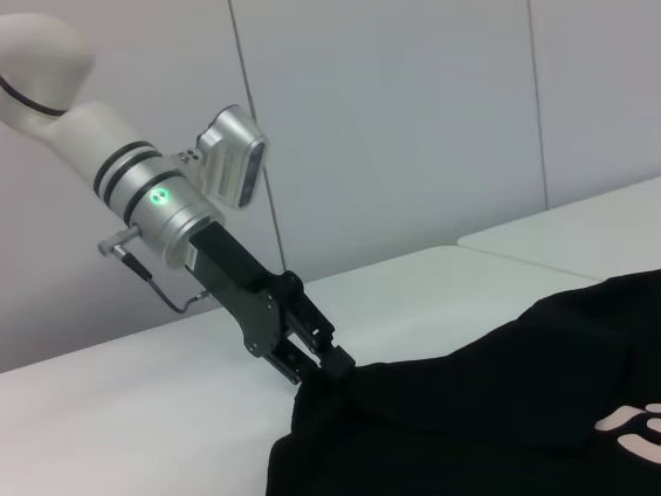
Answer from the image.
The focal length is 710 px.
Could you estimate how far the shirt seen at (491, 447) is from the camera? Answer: 402 mm
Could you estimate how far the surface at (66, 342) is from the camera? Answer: 812 mm
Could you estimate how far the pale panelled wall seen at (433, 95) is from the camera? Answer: 911 mm
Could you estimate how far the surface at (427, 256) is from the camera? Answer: 852 mm
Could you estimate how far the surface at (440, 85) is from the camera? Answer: 912 mm
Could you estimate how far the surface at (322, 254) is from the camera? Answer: 898 mm
